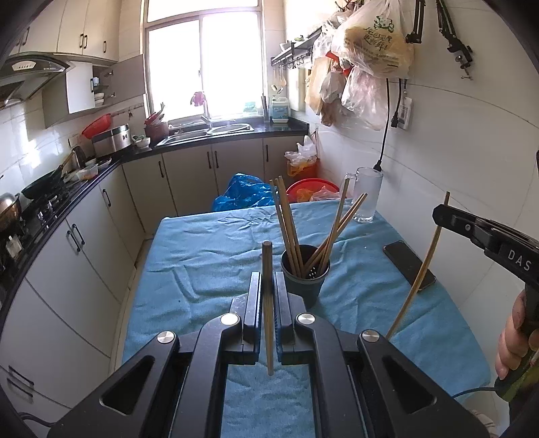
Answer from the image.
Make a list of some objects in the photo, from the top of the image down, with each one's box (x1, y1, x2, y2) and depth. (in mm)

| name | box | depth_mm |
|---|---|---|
| white plastic bag | [342, 67, 388, 130] | 600 |
| white plastic bag | [320, 69, 346, 103] | 799 |
| stainless steel sink | [208, 123, 253, 135] | 1527 |
| silver rice cooker | [92, 124, 132, 159] | 1089 |
| stainless steel sink | [160, 130, 208, 146] | 1468 |
| clear glass mug | [345, 167, 383, 223] | 519 |
| blue plastic bag | [212, 173, 275, 212] | 982 |
| red plastic basket | [287, 178, 339, 202] | 1058 |
| white plastic bag | [310, 185, 341, 201] | 1033 |
| black smartphone | [383, 241, 436, 291] | 427 |
| dark gray cup | [281, 245, 330, 309] | 319 |

